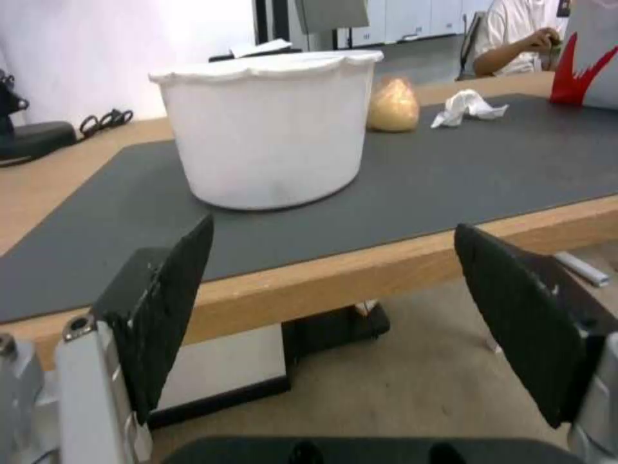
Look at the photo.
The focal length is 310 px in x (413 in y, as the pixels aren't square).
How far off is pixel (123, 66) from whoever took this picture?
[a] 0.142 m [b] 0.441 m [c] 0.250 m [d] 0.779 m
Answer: [d]
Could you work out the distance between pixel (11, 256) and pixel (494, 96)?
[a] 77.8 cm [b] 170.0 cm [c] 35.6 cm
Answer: [a]
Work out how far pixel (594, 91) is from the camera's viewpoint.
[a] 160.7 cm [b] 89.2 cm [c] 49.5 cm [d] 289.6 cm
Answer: [c]
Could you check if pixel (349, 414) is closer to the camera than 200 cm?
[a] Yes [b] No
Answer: [a]
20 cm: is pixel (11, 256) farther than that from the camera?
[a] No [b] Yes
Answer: [b]
